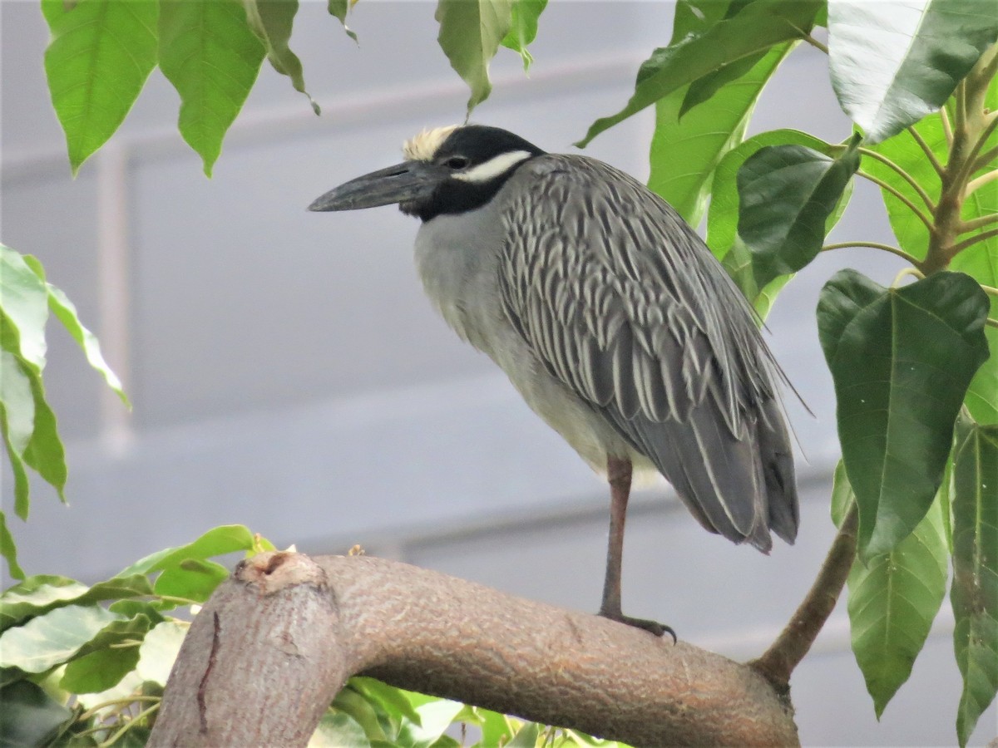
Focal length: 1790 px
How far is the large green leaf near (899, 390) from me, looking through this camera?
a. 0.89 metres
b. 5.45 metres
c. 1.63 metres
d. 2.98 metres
a.
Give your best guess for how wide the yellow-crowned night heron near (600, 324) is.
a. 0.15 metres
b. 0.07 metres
a.
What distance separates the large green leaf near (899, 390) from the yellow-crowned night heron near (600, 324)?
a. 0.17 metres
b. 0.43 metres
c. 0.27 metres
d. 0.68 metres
c.
